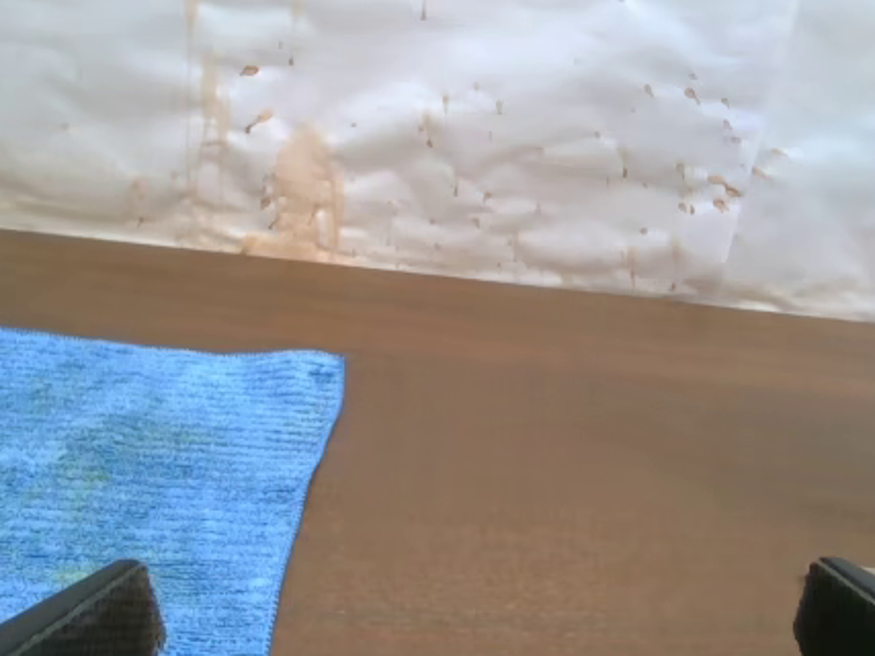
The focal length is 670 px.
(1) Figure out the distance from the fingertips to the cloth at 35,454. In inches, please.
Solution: 13.3
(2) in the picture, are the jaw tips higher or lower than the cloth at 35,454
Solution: lower
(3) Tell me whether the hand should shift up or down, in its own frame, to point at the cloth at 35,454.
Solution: down
